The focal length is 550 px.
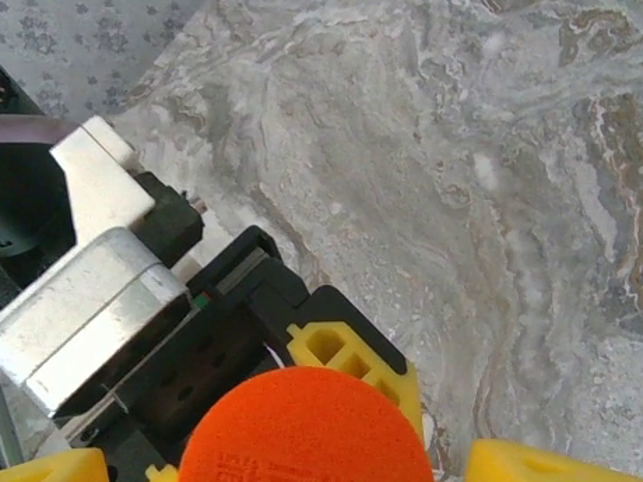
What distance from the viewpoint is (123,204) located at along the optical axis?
133mm

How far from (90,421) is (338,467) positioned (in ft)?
0.347

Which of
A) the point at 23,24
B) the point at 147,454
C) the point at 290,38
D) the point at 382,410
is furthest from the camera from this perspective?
the point at 23,24

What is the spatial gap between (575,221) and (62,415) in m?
0.317

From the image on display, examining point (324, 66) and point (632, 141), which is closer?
point (632, 141)

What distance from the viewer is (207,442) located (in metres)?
0.101

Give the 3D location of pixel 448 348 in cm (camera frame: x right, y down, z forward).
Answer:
(7.9, 6.8, 35.0)

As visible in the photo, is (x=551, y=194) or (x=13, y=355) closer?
(x=13, y=355)

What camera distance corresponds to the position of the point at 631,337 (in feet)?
1.008

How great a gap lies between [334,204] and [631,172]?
200 millimetres

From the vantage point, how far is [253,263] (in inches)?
7.55

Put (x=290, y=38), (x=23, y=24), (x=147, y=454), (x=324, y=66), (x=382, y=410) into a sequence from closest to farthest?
(x=382, y=410) < (x=147, y=454) < (x=324, y=66) < (x=290, y=38) < (x=23, y=24)

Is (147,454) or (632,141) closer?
(147,454)

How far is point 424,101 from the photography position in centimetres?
43.9

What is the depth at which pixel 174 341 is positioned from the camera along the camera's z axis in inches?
6.86

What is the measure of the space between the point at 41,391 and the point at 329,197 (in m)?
0.346

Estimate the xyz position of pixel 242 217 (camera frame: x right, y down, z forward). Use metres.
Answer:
(-0.070, -0.021, 0.480)

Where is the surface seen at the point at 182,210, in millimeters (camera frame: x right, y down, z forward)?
(-35, -8, 134)

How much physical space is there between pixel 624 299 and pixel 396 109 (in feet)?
0.726

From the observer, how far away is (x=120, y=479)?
15.7 centimetres

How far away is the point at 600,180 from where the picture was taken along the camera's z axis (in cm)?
35.1

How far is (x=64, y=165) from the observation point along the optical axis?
0.134m

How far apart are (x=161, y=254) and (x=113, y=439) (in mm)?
77
